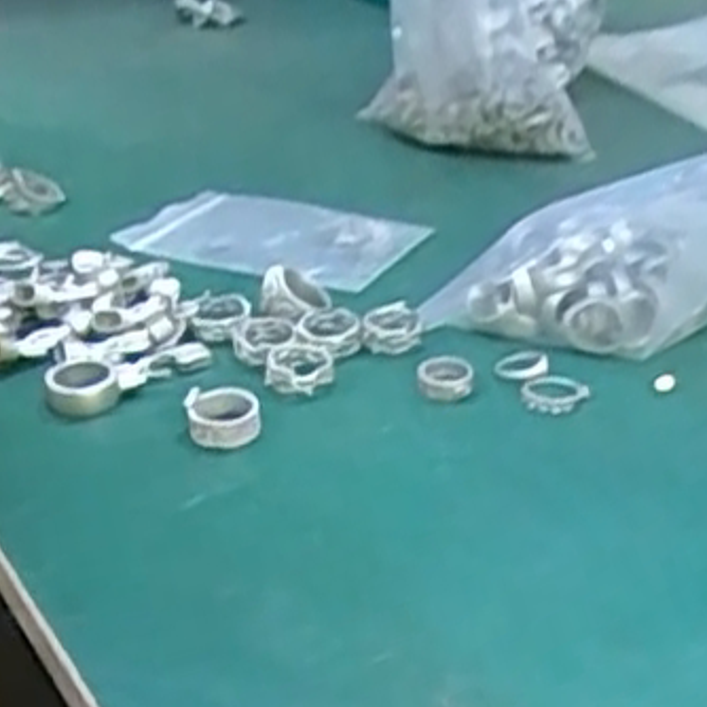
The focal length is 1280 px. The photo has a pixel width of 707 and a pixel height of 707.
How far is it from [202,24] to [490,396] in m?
0.566

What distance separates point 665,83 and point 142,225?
0.369 metres

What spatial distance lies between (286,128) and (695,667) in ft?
1.669

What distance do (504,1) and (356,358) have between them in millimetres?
313

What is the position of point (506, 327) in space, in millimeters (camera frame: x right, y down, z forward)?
(61, -10, 510)

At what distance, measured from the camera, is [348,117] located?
0.775m

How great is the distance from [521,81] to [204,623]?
16.83 inches

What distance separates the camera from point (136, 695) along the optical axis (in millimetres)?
334

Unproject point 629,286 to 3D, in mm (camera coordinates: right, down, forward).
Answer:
(110, -27, 507)

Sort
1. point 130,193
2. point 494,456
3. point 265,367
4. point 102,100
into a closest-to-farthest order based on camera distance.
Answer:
point 494,456, point 265,367, point 130,193, point 102,100

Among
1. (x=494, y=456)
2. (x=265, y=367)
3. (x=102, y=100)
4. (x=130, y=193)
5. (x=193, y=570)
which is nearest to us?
(x=193, y=570)

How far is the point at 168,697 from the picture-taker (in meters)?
0.333

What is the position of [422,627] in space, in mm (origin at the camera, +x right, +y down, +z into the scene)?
(19, 77, 354)

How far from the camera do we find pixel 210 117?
0.819 metres

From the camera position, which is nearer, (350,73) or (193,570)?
(193,570)

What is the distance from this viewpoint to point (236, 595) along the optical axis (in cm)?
37.1

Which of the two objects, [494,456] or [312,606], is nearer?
[312,606]

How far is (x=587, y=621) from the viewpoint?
350mm

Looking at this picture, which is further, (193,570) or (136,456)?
(136,456)

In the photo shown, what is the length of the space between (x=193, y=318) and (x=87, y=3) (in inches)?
19.95

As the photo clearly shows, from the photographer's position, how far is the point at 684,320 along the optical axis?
48.9 cm

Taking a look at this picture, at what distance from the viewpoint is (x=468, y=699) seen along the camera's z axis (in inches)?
12.90

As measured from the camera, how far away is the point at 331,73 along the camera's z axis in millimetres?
796
